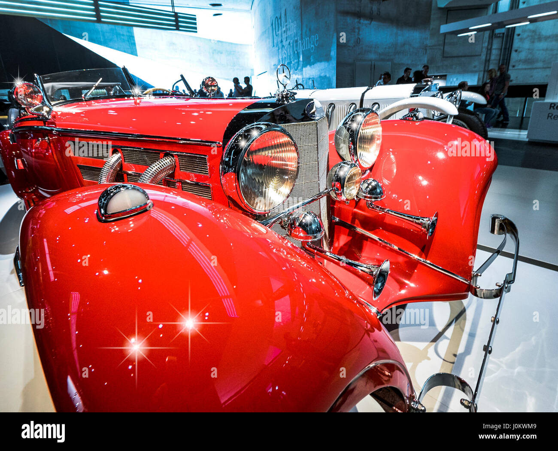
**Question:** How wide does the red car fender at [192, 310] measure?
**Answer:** About 0.47 m

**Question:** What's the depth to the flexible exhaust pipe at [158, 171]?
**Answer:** About 1.57 m

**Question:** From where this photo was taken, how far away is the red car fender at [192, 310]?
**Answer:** About 0.83 m

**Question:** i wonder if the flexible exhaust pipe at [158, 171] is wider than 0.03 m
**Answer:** Yes

